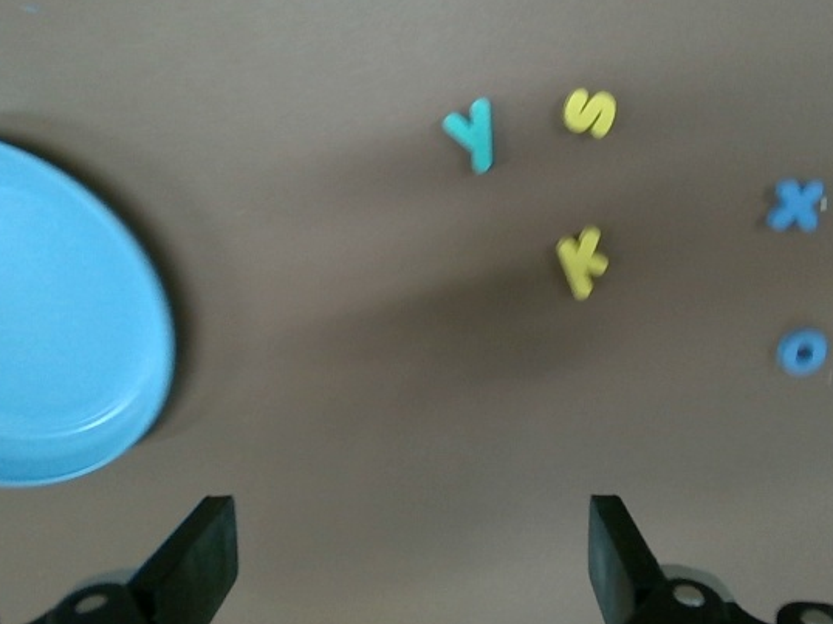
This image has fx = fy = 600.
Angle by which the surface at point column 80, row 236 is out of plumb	74°
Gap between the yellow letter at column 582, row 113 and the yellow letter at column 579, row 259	4.7 cm
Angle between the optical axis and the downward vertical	22°
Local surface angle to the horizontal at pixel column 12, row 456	27°
